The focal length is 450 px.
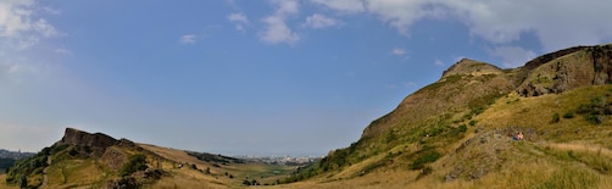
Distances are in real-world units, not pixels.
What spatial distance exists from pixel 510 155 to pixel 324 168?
53.3 m

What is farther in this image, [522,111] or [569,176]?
[522,111]

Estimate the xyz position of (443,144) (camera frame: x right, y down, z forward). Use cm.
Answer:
(1473, 538, 4859)

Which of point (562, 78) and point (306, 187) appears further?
point (562, 78)

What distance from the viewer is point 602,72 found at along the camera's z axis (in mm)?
55898

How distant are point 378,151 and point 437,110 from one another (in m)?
15.7

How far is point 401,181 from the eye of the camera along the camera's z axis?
3464 cm

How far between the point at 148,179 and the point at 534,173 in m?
24.8

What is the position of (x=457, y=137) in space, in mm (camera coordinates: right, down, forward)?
(16758, 4717, 49959)

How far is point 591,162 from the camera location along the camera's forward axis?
69.8 feet

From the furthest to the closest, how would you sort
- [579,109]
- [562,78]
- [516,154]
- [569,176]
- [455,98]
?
[455,98] → [562,78] → [579,109] → [516,154] → [569,176]

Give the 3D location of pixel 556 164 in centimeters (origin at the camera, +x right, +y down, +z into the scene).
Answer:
(1010, 281, 1827)

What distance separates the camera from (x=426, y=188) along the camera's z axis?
20.5 m

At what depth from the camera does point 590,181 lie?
42.5 ft

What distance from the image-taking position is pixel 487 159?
24586 mm

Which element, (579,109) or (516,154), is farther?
(579,109)

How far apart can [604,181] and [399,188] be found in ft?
46.5

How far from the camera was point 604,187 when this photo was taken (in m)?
11.2

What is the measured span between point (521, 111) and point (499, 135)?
22.8 m

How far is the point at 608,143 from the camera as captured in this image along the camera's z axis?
3126 cm

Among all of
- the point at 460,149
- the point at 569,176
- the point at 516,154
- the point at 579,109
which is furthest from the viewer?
the point at 579,109

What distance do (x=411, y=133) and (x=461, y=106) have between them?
31.5 feet

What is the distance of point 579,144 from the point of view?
29.2 m
